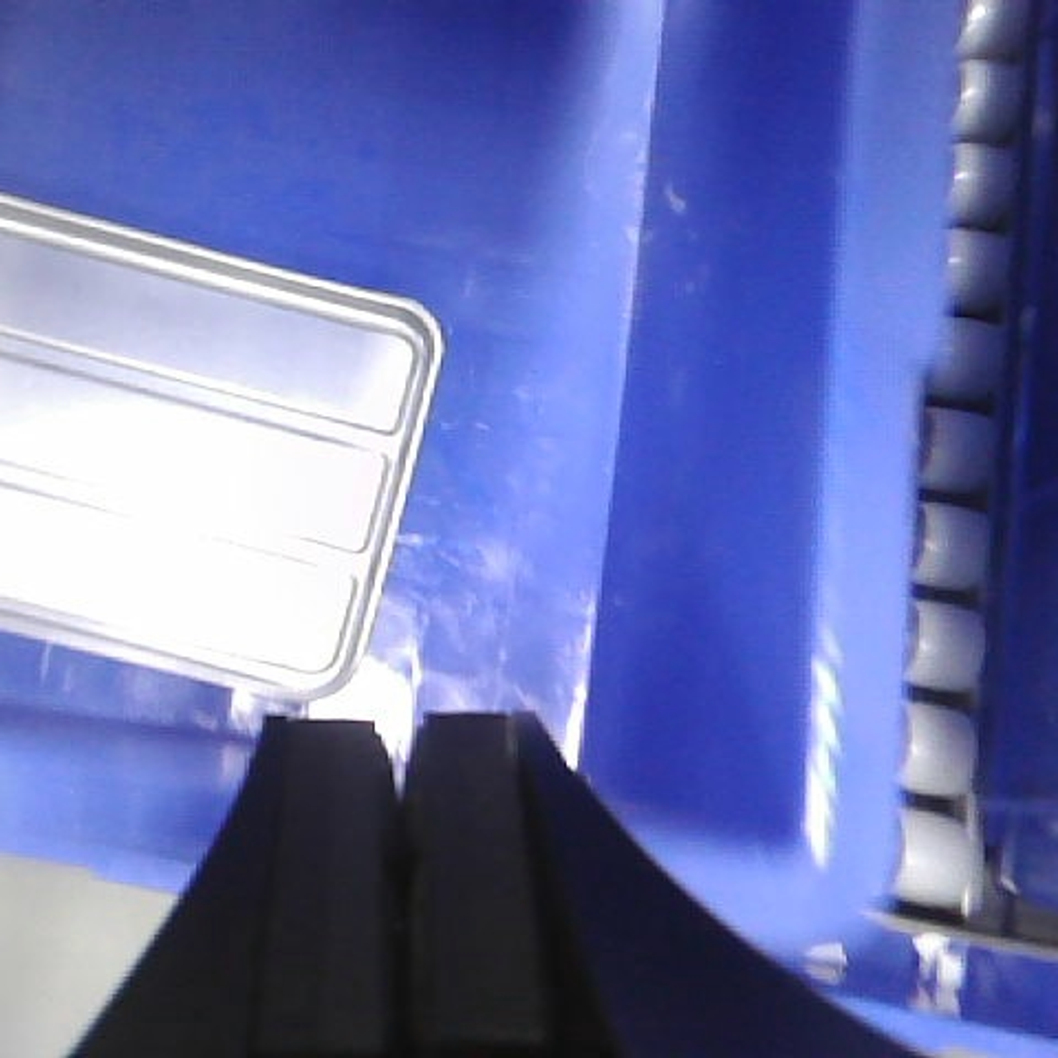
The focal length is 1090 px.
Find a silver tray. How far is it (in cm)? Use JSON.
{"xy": [56, 419], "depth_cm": 36.1}
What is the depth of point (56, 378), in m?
0.35
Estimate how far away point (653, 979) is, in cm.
6.5
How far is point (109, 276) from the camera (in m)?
0.36
